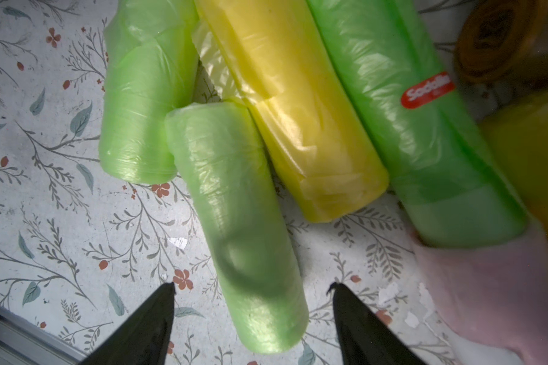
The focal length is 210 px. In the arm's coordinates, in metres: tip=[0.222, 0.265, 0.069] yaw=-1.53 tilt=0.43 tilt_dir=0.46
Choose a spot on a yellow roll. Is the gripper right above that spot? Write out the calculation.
Yellow roll: at (330, 169)
Going straight down, the gripper lands at: (261, 279)
Gap right in the picture ≈ 0.032 m
Gap up in the picture ≈ 0.055 m
Picture right, in the arm's axes = (cos(yaw), sin(yaw)) = (cos(-1.53), sin(-1.53)) = (0.041, -0.999)
Picture up, in the arm's axes = (-sin(yaw), cos(yaw)) = (0.999, 0.041)
Move = gap right * picture right + gap up * picture up = 0.032 * (0.041, -0.999) + 0.055 * (0.999, 0.041) = (0.056, -0.030) m
Goal = tip + move = (0.222, 0.265) + (0.056, -0.030) = (0.278, 0.235) m
Length of the move = sqrt(0.056^2 + (-0.030)^2) = 0.064 m
Lined up (within 0.02 m)? 0.064 >= 0.02, so no
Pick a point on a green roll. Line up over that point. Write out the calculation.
Green roll: at (216, 147)
Going straight down, the gripper lands at: (261, 279)
Gap right in the picture ≈ -0.022 m
Gap up in the picture ≈ 0.064 m
Picture right, in the arm's axes = (cos(yaw), sin(yaw)) = (cos(-1.53), sin(-1.53)) = (0.041, -0.999)
Picture up, in the arm's axes = (-sin(yaw), cos(yaw)) = (0.999, 0.041)
Move = gap right * picture right + gap up * picture up = -0.022 * (0.041, -0.999) + 0.064 * (0.999, 0.041) = (0.063, 0.025) m
Goal = tip + move = (0.222, 0.265) + (0.063, 0.025) = (0.285, 0.290) m
Length of the move = sqrt(0.063^2 + 0.025^2) = 0.068 m
Lined up to begin with (within 0.02 m)? 0.068 >= 0.02, so no
